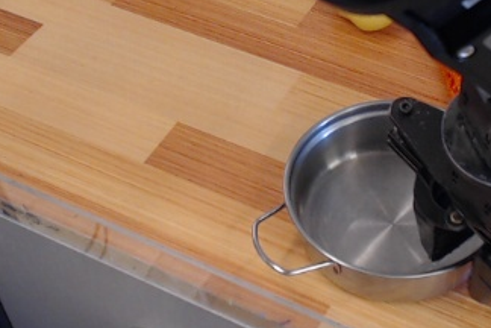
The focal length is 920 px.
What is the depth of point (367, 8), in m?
0.179
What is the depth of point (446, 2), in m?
0.205
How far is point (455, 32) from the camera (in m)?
0.217
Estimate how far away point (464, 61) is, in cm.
21.7
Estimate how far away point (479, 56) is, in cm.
21.7
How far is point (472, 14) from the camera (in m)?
0.215
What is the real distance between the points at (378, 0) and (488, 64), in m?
0.054
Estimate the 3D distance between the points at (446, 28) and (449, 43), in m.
0.006
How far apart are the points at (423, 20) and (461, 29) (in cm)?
1.3
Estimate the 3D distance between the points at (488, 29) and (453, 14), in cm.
0.9
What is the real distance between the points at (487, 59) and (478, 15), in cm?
1.2
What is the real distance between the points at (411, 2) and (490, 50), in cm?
4.6
